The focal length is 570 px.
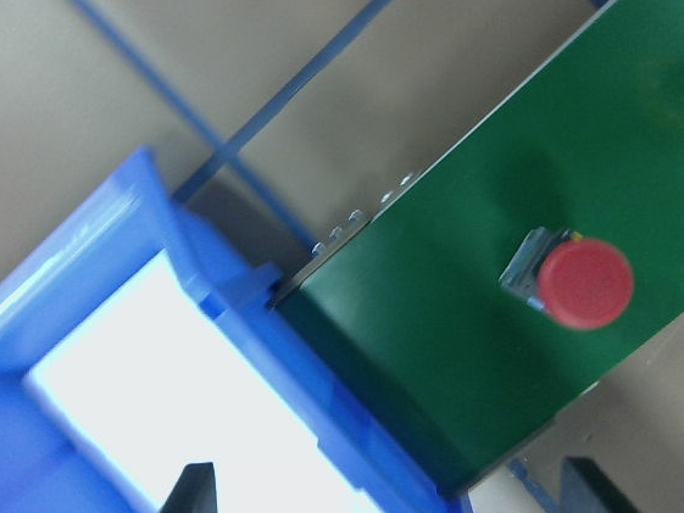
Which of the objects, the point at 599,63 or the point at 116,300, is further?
the point at 116,300

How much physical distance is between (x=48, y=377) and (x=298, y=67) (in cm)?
26.8

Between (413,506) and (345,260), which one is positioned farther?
(345,260)

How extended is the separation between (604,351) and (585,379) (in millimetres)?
18

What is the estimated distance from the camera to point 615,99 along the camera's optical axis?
300 millimetres

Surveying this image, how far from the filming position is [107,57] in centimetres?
38.4

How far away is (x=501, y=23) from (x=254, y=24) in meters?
0.16

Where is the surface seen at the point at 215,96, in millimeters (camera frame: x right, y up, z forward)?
(-85, 107, 382)

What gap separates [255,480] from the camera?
37.0 cm

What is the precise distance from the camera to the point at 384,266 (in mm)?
314

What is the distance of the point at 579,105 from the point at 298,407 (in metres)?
0.21

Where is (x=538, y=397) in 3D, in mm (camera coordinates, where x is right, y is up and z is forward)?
(109, -79, 313)

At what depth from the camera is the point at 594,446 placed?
0.38 metres

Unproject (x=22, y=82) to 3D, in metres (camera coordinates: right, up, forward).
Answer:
(-0.219, 0.120, 0.390)

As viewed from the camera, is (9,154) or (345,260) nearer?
(345,260)

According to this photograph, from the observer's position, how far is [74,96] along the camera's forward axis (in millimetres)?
388

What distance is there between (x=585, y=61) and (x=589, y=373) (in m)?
0.17

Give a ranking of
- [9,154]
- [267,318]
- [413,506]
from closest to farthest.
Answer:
[413,506] → [267,318] → [9,154]

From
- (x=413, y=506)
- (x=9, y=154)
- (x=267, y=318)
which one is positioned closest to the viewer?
(x=413, y=506)

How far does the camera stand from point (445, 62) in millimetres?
368

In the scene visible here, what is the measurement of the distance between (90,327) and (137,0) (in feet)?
0.72

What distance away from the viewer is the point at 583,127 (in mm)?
302

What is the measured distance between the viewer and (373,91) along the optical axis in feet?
1.23
